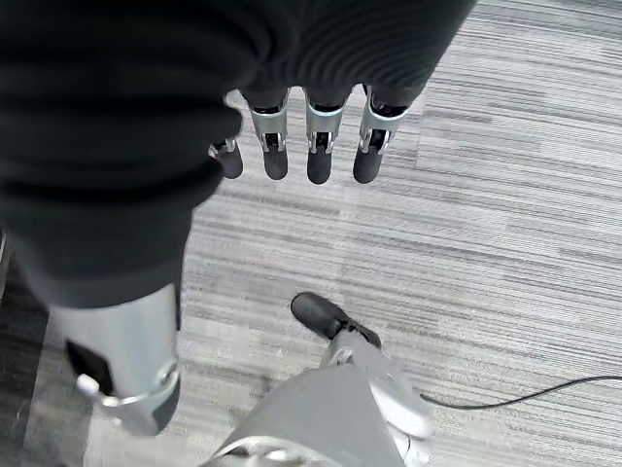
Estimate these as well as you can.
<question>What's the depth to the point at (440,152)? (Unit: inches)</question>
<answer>That's 24.3 inches.</answer>
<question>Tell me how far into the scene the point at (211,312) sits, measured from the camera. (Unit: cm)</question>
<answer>Maybe 60.8 centimeters.</answer>
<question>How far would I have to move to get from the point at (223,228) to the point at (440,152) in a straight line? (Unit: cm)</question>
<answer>It comes to 46.6 centimeters.</answer>
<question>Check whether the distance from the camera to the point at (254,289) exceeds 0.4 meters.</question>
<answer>Yes.</answer>
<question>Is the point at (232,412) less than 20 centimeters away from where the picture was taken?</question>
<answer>No.</answer>
